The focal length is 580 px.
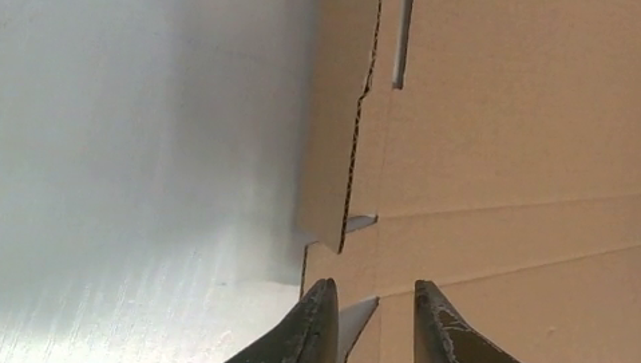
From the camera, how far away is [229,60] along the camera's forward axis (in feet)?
0.51

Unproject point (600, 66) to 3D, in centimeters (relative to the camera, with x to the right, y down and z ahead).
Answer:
(11.8, -4.9, 23.5)

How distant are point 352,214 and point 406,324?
51mm

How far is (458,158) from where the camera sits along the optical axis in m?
0.20

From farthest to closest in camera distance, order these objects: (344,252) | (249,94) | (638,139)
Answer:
(638,139), (344,252), (249,94)

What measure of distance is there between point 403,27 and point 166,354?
0.12 metres

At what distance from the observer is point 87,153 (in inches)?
5.56

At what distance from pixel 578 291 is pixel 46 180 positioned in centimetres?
23.2

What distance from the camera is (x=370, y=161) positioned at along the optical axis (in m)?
0.18

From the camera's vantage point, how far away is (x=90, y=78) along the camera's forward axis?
13.9cm

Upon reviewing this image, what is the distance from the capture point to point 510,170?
0.720 ft

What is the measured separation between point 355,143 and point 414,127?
0.088ft

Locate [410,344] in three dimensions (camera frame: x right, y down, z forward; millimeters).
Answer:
(33, 60, 207)

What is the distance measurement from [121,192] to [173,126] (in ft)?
0.07

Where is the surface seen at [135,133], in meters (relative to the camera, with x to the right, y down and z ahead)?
(-0.044, -0.011, 0.146)

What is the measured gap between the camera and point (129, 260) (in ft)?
0.49

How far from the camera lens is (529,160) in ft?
0.73

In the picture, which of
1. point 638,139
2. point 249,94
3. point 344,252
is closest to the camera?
point 249,94

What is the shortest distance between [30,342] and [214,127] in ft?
0.23

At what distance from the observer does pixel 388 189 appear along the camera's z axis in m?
0.19

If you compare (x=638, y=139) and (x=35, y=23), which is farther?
(x=638, y=139)

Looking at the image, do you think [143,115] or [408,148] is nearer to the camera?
[143,115]

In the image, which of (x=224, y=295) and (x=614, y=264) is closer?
(x=224, y=295)
